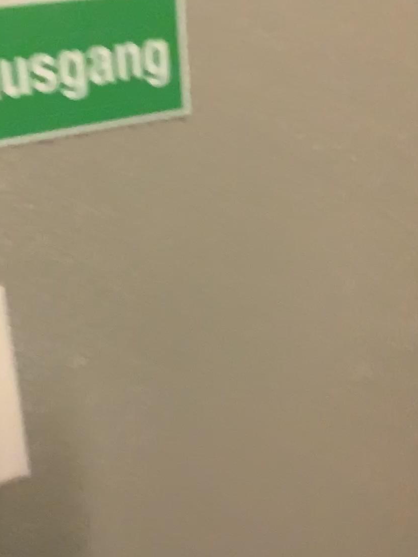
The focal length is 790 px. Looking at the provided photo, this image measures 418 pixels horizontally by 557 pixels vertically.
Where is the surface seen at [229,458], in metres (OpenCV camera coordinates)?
(0.02, 0.21, 0.93)

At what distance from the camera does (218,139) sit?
78 centimetres

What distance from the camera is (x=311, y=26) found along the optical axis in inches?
30.8

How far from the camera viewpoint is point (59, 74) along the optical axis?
68 cm

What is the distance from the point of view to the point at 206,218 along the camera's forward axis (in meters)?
0.80

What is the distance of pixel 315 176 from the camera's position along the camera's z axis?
845mm

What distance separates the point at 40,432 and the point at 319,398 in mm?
342

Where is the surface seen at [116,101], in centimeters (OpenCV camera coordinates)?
(-8, -16, 72)

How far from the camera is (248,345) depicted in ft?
2.89

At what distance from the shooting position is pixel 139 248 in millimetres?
781

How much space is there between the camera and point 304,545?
3.37 feet

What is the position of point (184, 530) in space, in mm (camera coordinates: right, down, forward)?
(-29, 290, 935)

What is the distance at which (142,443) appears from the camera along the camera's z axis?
861 millimetres
